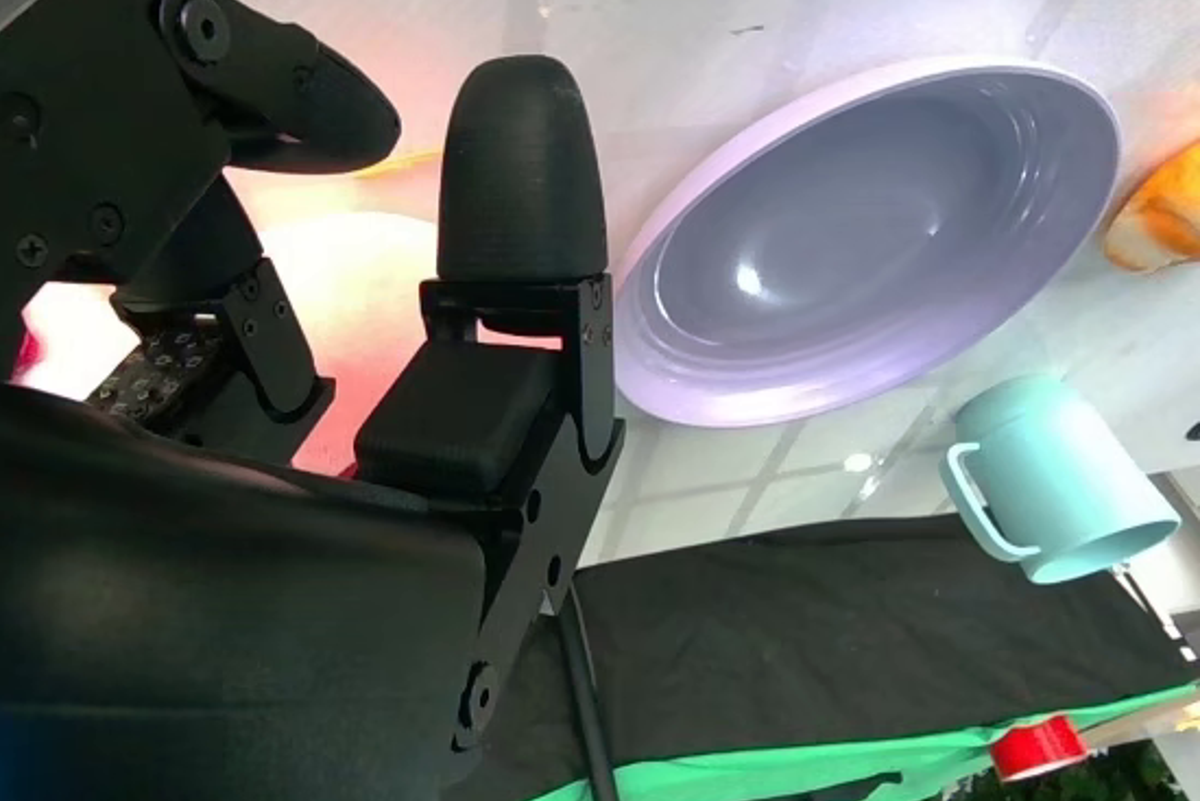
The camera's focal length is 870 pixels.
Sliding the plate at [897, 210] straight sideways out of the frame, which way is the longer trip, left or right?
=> left
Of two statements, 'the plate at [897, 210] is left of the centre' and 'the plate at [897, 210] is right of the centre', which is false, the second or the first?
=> the first
